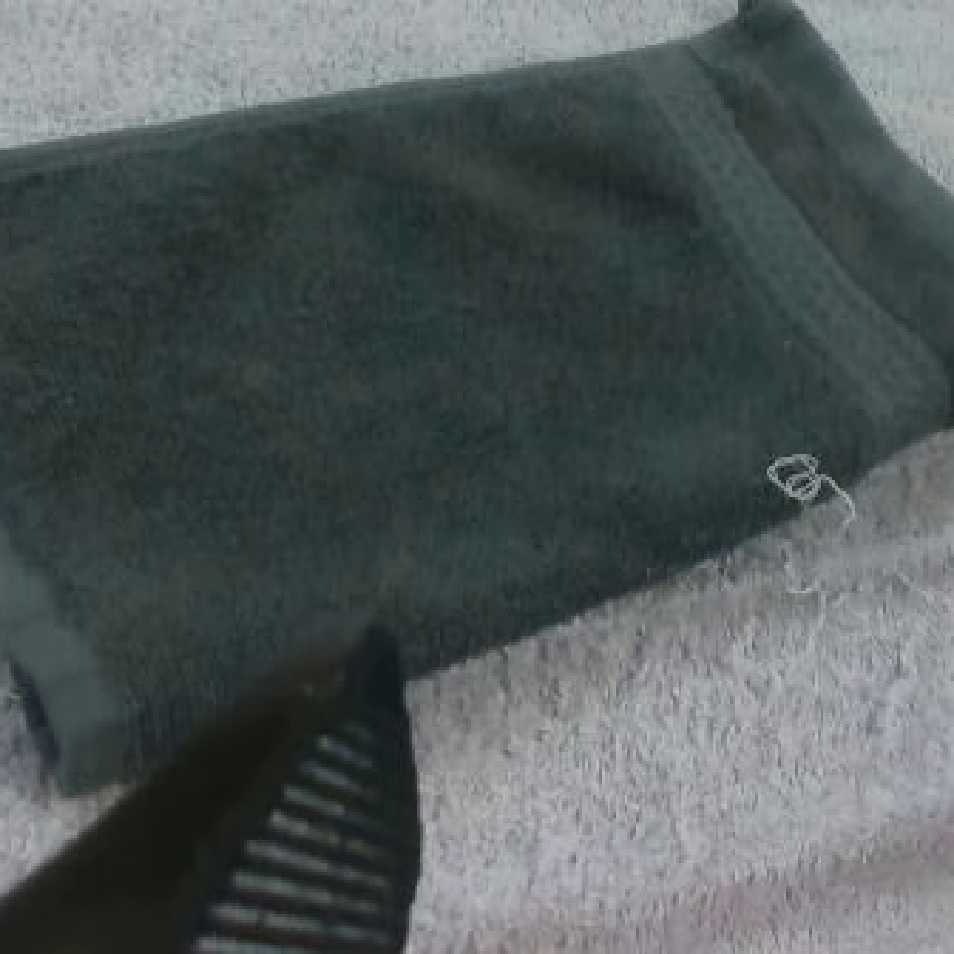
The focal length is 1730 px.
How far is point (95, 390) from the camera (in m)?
0.304
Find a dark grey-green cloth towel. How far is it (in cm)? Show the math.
Location: (447, 359)
Endpoints: (374, 91), (561, 618)
Size in the image = √((561 - 374)² + (618 - 91)²) = 559 px
Physical size ≈ 11.8 cm
Distance = focal length · physical size / size in the image = 1730 · 11.8 / 559 = 36.5 cm
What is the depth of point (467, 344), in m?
0.341
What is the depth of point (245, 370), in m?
0.315
